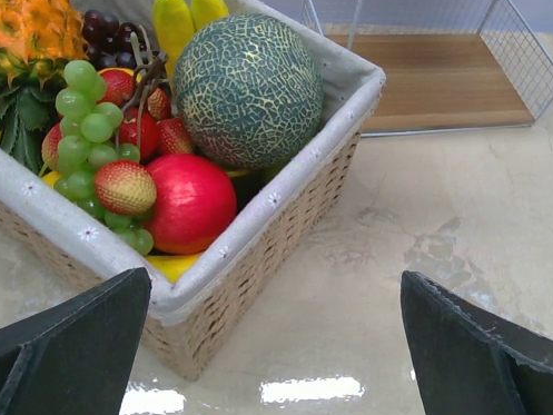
Q1. Is pixel 209,37 set back farther from the camera than pixel 532,203? Reply YES or NO.
A1. NO

Q2. How far does the camera sit from pixel 12,109? Report lengths in mm.
A2. 368

Q3. Is pixel 79,87 at a shallower depth than pixel 197,193? Reply YES or NO.
A3. YES

Q4. Is pixel 414,169 further back in the scene than pixel 379,342? Reply YES or NO.
A4. YES

